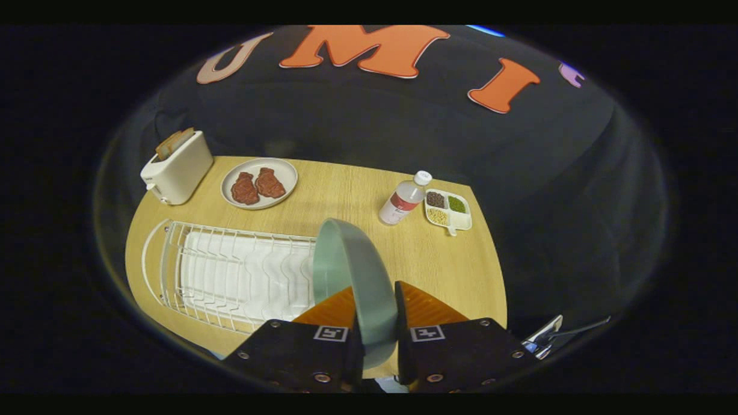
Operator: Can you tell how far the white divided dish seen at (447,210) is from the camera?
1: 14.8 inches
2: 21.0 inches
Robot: 2
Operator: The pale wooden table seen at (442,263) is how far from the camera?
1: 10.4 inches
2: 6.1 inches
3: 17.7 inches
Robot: 3
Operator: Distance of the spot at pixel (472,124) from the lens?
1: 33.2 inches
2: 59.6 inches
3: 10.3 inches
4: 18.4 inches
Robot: 4
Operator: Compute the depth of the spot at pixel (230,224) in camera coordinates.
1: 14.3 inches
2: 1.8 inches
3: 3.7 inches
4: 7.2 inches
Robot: 1
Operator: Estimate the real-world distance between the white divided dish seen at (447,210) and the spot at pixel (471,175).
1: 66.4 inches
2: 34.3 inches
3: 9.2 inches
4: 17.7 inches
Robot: 3
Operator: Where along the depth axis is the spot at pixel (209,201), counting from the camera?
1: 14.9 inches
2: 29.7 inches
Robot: 1
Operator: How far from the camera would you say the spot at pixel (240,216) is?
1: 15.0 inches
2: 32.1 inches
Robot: 1
